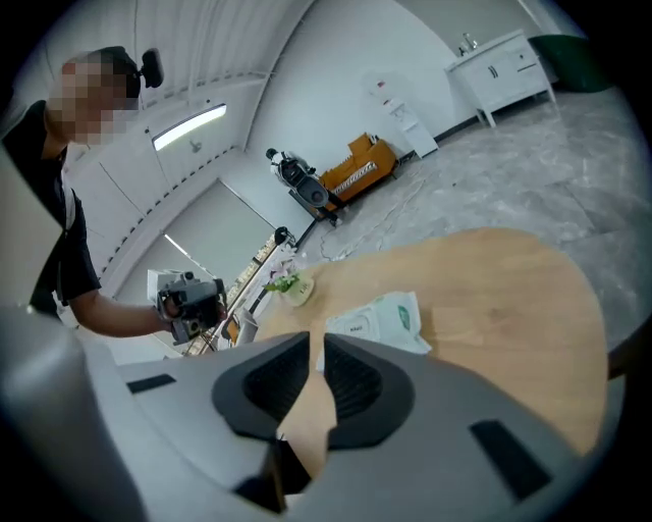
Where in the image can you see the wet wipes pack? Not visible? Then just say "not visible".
x=383, y=319
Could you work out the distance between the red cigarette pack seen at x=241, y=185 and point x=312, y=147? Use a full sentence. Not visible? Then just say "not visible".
not visible
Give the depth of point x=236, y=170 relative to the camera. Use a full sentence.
The camera sees point x=236, y=170 at a depth of 3.15 metres.
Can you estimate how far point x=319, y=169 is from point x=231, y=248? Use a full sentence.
In the real scene, point x=231, y=248 and point x=319, y=169 are separated by 2.50 metres, point to point.
